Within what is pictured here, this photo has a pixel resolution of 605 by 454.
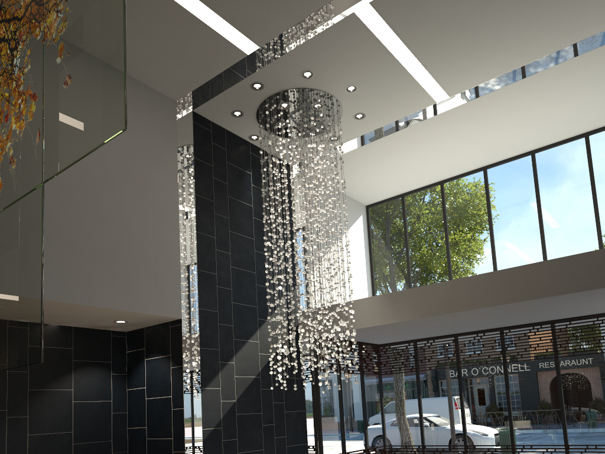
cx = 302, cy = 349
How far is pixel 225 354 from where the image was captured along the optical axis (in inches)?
293

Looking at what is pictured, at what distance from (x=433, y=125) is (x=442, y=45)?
188 centimetres

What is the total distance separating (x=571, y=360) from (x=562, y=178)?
10.4 feet

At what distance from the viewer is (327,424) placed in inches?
363

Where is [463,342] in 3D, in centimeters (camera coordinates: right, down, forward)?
(311, -13, 983)

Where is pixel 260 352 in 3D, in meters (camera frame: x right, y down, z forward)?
(-0.67, 0.05, 8.03)

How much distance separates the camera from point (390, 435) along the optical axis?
1066 cm

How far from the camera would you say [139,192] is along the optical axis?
656cm

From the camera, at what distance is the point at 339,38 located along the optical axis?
620cm

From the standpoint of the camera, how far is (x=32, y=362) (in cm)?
157

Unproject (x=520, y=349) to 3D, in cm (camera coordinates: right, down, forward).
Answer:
(392, 0, 918)

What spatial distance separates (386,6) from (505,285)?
12.5 feet

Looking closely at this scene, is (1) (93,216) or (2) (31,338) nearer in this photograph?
(2) (31,338)

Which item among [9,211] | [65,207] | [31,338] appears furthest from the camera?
[65,207]

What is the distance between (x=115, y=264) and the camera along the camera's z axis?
616 cm

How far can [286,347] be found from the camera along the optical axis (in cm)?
683

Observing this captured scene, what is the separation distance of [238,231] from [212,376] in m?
2.37

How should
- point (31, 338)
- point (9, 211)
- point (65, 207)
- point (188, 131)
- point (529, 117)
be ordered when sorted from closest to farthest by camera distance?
point (31, 338), point (9, 211), point (65, 207), point (188, 131), point (529, 117)

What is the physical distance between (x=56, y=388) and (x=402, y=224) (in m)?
7.45

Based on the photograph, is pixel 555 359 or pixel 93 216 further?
pixel 555 359

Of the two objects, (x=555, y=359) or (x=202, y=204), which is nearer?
(x=202, y=204)

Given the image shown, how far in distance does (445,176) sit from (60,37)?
9.57 m

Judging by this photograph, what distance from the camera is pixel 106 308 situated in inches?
237
